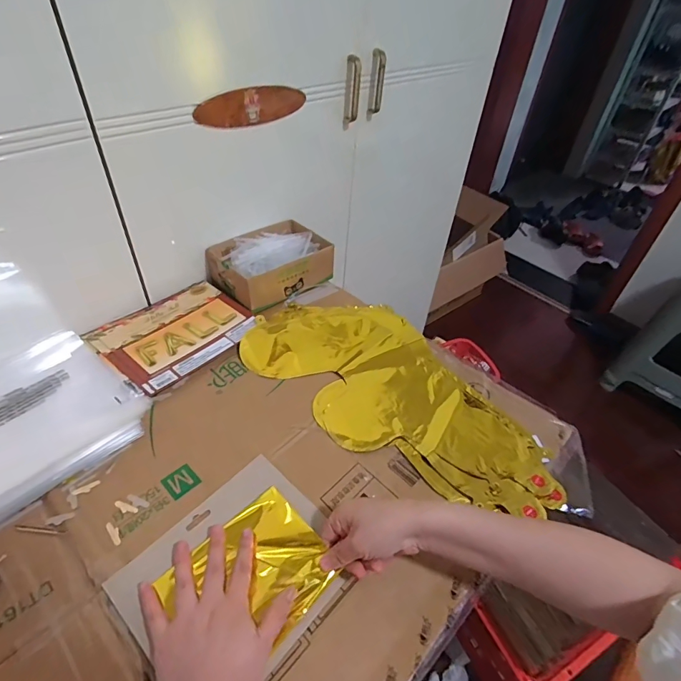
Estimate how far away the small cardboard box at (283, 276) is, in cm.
73.2
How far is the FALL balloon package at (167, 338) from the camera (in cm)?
63.4
